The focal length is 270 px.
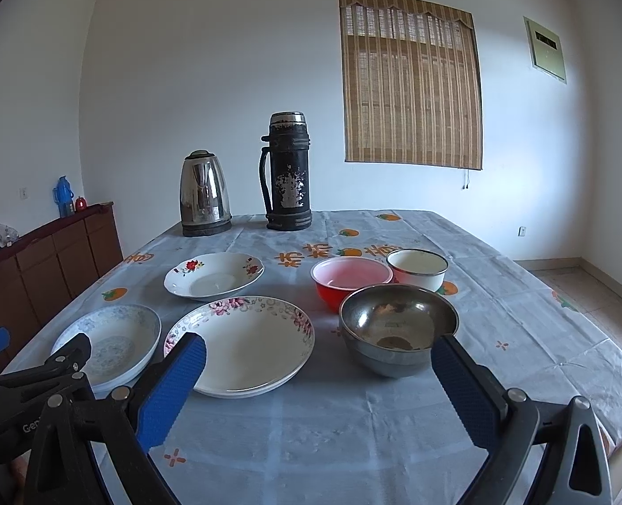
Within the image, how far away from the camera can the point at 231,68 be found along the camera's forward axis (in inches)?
66.65

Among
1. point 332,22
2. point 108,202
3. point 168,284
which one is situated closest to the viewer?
point 168,284

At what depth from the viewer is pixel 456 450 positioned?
0.532ft

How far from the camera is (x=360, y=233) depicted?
0.720 m

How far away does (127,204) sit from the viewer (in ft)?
6.859

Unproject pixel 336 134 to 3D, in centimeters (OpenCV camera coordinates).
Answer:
(18.5, -87.7, 188.1)

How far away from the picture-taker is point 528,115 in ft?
5.541

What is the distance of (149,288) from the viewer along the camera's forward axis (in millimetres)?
453

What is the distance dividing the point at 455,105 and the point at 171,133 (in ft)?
7.620

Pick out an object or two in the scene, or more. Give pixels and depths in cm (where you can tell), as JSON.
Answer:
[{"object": "steel bowl", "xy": [397, 328], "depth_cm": 29.7}, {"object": "red bowl", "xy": [351, 282]}, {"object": "white enamel bowl", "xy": [417, 268]}, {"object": "pink-flowered plate", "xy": [244, 342], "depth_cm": 31.9}]

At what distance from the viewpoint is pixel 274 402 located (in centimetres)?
23.4

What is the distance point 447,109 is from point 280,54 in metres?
1.382

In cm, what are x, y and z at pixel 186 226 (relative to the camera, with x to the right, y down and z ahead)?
(-37.7, -7.9, 76.5)

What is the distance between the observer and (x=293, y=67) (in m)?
1.698

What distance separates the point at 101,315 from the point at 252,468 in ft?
1.054

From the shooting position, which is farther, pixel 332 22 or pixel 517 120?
pixel 517 120

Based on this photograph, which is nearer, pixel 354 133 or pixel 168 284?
pixel 168 284

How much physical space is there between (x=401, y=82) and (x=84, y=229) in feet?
9.312
